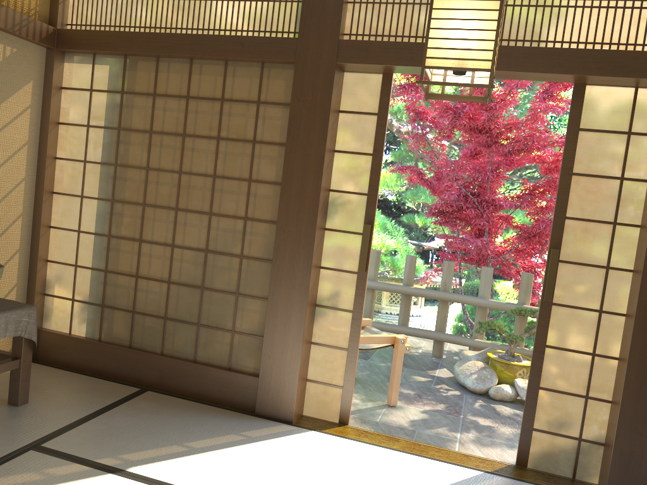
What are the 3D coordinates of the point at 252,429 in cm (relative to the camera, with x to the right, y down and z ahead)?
(-42, 111, 333)

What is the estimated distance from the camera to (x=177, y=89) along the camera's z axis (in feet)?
12.3

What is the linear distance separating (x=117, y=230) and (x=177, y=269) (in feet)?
1.78

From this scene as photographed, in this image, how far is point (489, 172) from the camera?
611 centimetres

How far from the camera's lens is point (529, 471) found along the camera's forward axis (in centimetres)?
325

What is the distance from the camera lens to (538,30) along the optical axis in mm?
3091

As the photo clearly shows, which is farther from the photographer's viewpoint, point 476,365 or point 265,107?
point 476,365

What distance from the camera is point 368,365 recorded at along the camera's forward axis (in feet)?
17.5

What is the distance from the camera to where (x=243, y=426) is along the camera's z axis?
3.36m

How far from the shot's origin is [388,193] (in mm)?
9447

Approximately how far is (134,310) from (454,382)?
2.91 meters

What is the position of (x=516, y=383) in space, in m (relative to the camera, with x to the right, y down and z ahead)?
(1.65, 1.20, 4.79)

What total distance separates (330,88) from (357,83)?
0.24m

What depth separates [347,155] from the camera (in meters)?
3.54

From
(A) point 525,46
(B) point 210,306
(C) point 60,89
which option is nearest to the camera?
(A) point 525,46

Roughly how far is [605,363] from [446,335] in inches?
107

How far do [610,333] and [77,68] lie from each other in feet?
12.7

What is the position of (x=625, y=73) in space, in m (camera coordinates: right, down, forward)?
(1.56, -0.87, 2.90)

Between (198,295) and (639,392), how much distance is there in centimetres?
266

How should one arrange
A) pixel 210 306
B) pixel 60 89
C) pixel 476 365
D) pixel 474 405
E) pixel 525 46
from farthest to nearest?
pixel 476 365, pixel 474 405, pixel 60 89, pixel 210 306, pixel 525 46

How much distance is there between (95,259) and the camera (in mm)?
3979

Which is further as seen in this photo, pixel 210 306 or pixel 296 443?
pixel 210 306

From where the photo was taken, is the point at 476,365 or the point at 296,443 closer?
the point at 296,443
